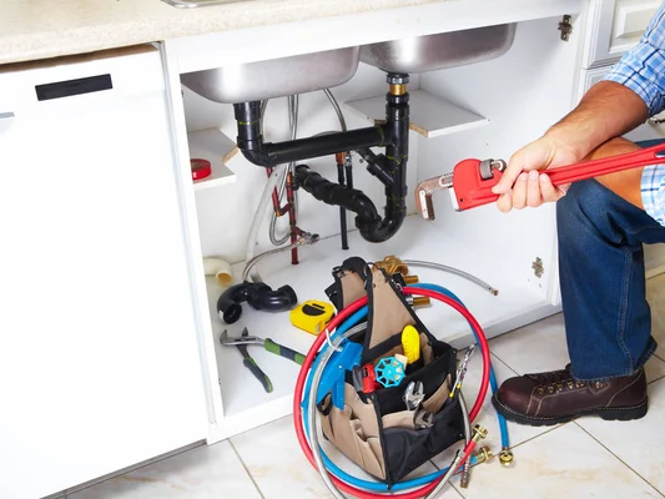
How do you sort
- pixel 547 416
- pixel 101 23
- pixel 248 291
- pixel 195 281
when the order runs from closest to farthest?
1. pixel 101 23
2. pixel 195 281
3. pixel 547 416
4. pixel 248 291

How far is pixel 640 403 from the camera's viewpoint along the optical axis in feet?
5.37

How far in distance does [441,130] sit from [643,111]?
540 millimetres

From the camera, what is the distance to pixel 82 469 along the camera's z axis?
4.62 feet

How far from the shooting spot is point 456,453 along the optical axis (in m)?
1.53

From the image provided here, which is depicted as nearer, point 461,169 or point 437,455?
point 461,169

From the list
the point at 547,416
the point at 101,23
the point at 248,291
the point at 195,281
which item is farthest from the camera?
the point at 248,291

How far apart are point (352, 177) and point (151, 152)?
0.99 metres

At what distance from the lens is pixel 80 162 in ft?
3.84

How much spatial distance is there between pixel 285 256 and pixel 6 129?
1143mm

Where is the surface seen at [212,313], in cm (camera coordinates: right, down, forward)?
(-29, 16, 193)

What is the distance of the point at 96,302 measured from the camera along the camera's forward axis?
1.28 metres

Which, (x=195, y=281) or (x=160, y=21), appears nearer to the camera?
(x=160, y=21)

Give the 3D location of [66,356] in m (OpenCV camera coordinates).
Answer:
(-0.44, 0.18, 1.29)

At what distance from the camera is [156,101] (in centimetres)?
119

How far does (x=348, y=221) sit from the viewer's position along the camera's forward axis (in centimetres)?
234

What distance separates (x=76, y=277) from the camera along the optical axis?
1.24 m

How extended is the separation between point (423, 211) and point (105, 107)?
52 cm

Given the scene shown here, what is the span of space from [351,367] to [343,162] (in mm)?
678

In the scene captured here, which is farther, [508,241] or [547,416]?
[508,241]

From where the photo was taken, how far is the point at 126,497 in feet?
4.96

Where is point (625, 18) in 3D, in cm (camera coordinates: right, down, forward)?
(60, -48, 160)

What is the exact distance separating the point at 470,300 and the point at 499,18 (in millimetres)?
743
